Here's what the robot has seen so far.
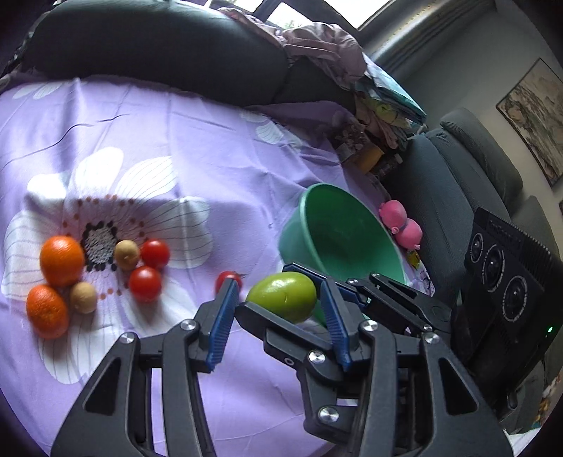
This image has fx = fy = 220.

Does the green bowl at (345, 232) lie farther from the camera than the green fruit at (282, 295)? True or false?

True.

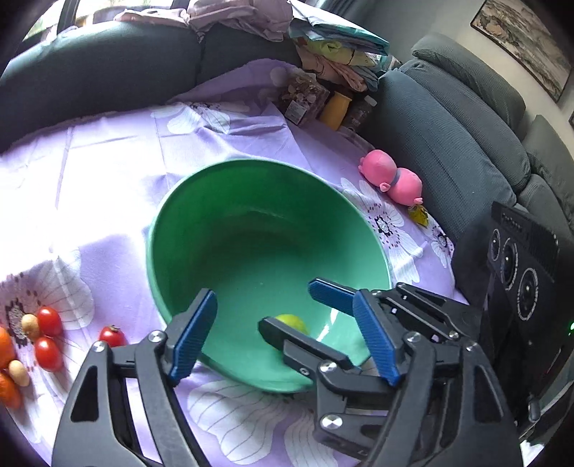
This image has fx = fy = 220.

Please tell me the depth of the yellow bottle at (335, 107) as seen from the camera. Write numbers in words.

Fifty-seven centimetres.

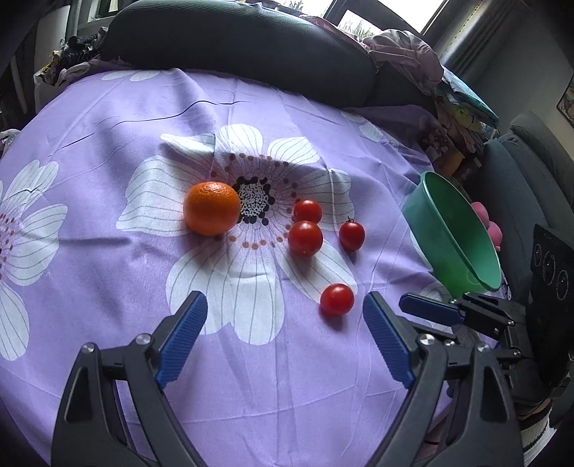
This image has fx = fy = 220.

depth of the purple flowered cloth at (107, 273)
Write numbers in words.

Ten centimetres.

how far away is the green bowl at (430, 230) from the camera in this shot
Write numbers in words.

Twenty-one centimetres.

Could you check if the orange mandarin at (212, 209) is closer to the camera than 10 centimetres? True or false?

False.

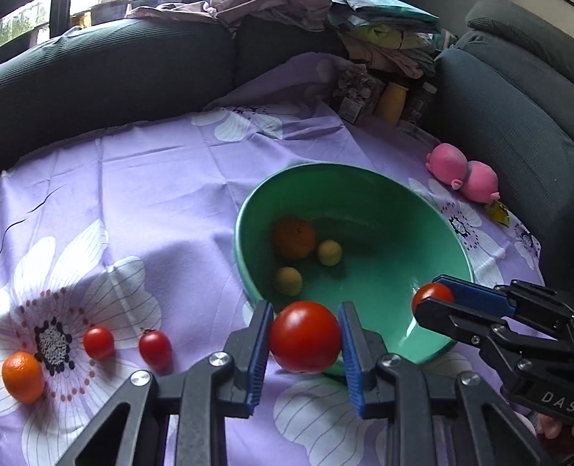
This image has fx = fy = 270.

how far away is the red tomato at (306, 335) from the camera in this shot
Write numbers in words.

Ten centimetres.

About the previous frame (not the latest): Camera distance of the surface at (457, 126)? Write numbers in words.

Fifty-five centimetres.

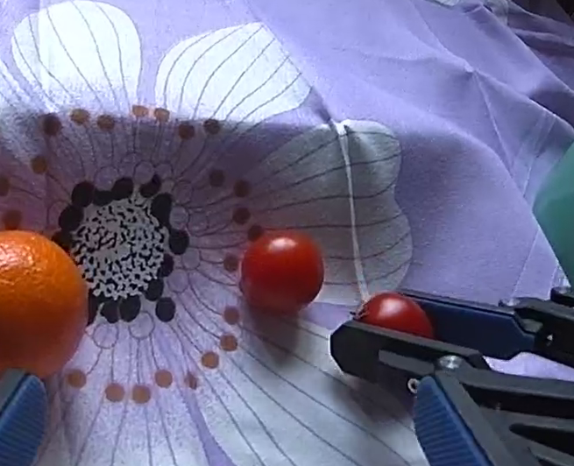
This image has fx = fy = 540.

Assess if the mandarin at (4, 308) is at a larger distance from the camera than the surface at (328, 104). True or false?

False.

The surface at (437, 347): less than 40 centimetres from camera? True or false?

True.

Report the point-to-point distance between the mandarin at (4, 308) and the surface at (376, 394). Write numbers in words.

Thirteen centimetres.

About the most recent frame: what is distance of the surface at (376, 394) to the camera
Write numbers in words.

Nineteen centimetres.

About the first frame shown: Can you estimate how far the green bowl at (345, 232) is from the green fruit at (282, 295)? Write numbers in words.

Twenty-seven centimetres.

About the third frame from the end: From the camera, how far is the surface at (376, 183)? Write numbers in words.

Twenty-seven centimetres.

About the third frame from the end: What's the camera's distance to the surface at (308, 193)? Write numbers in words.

Twenty-three centimetres.

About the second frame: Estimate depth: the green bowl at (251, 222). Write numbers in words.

Twenty-five centimetres.

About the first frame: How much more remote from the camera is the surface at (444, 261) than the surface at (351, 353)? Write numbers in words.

Fifty-four centimetres.

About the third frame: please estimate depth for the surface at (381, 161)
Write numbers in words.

Thirty-eight centimetres.

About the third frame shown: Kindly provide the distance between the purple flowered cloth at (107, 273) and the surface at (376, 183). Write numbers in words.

Thirty centimetres.

